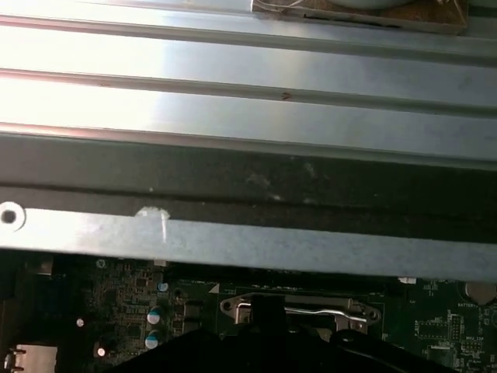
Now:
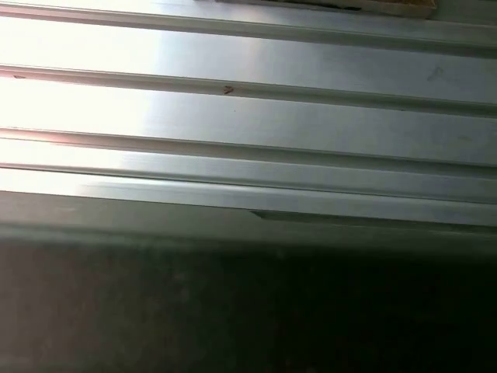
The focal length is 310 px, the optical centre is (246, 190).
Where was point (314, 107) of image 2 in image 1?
[361, 112]
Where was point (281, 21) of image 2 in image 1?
[331, 37]
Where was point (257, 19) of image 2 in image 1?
[310, 34]
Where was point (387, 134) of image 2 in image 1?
[424, 135]
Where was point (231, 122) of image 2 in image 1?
[289, 124]
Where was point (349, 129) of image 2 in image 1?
[391, 131]
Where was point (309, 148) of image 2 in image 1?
[357, 147]
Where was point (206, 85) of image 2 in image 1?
[267, 91]
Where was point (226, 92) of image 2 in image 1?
[284, 98]
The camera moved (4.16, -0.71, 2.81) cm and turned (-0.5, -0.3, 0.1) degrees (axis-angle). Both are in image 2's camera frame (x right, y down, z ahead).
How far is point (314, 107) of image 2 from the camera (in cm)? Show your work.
Same point in image 1: (361, 112)
Lens distortion: small
With the camera's turn undone = (361, 112) rotated by (0.5, 0.3, -0.1) degrees = (363, 109)
Shift in x = 363 - 314 = 49 px
Pixels from centre = 363 - 246 = 117 px
Depth = (focal length · move right - pixels from centre · move ahead) / shift = (310 · 4.16 - 117 · 2.81) / 49 = (1289.6 - 328.77) / 49 = 960.83 / 49 = 19.6 cm
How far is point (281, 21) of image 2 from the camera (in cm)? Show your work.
Same point in image 1: (331, 37)
Lens distortion: small
With the camera's turn undone = (331, 37) rotated by (0.5, 0.3, -0.1) degrees = (333, 33)
Shift in x = 333 - 281 = 52 px
Pixels from centre = 333 - 246 = 87 px
Depth = (focal length · move right - pixels from centre · move ahead) / shift = (310 · 4.16 - 87 · 2.81) / 52 = (1289.6 - 244.47) / 52 = 1045.13 / 52 = 20.1 cm
